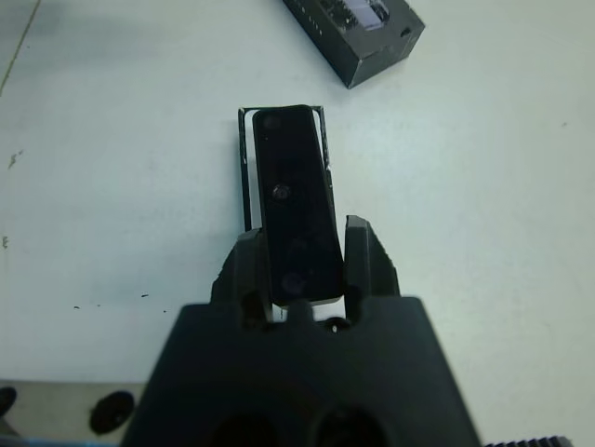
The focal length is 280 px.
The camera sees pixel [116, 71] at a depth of 17.2 cm.
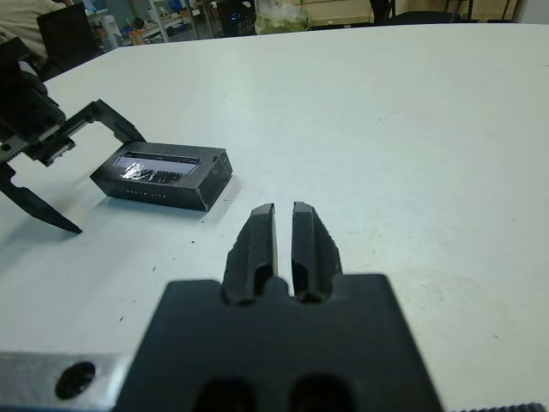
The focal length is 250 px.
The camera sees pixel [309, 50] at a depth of 48.2 cm.
